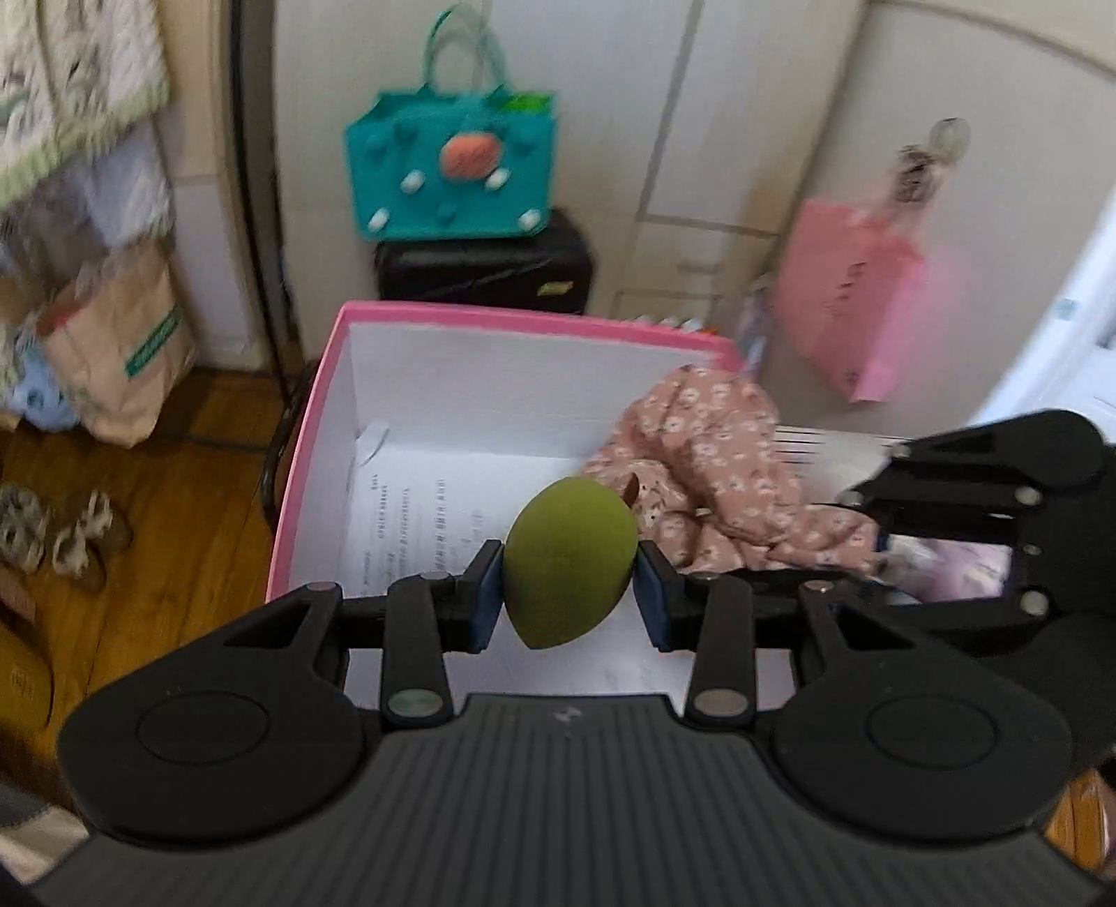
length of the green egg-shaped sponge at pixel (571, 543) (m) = 0.05
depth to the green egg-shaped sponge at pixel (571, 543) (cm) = 14
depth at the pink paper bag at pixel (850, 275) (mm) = 766
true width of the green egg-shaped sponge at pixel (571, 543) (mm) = 36
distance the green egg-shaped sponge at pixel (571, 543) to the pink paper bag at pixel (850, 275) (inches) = 33
